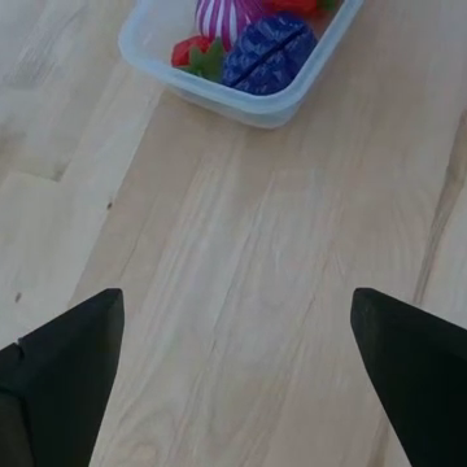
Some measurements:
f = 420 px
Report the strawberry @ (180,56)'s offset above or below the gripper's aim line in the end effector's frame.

0.072 metres up

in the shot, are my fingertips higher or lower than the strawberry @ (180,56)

Lower

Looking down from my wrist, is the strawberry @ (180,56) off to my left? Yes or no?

Yes

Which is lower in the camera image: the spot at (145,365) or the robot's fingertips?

The spot at (145,365)

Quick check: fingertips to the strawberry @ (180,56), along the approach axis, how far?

Around 0.187 metres

